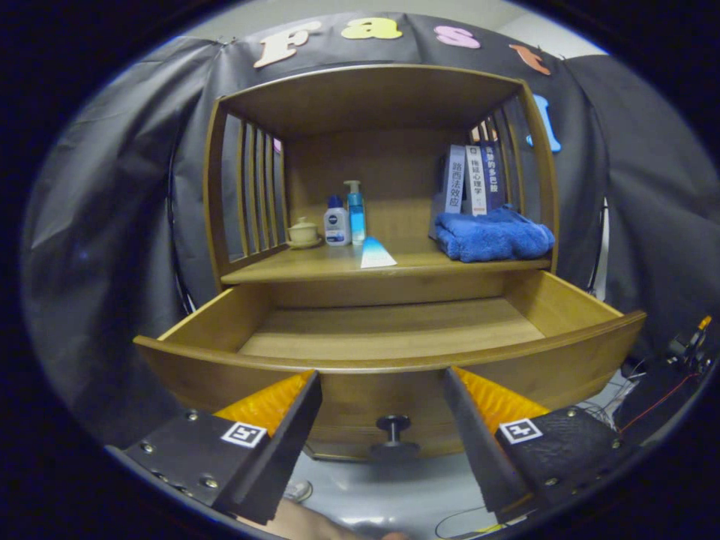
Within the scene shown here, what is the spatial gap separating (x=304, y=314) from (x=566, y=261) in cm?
93.6

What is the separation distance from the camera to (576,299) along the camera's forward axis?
225 mm

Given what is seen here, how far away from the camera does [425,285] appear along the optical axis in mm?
458

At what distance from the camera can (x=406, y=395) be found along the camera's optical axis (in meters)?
0.141

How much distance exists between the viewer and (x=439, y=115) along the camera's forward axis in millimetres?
472

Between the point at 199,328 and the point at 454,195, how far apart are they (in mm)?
525

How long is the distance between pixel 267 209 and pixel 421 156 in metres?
0.440

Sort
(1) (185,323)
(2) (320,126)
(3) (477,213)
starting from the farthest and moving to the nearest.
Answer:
1. (2) (320,126)
2. (3) (477,213)
3. (1) (185,323)

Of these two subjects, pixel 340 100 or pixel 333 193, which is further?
pixel 333 193

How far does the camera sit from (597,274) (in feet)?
2.415

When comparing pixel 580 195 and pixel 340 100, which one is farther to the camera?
pixel 580 195

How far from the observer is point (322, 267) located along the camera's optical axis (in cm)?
38.4

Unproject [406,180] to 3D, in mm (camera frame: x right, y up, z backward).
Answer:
(124, 286, -631)

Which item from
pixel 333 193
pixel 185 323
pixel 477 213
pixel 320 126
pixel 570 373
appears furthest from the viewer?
pixel 333 193

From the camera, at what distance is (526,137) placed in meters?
0.560

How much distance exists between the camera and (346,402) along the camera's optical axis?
0.481 feet

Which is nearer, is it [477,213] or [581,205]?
[477,213]

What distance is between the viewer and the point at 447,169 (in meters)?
0.467

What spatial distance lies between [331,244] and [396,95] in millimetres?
435

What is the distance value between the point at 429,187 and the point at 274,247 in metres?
0.448

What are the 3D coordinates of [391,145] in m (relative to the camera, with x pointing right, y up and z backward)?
(0.077, 0.402, -0.606)

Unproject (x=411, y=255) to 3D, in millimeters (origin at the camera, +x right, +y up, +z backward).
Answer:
(88, 29, -415)

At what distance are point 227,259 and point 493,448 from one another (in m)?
0.449
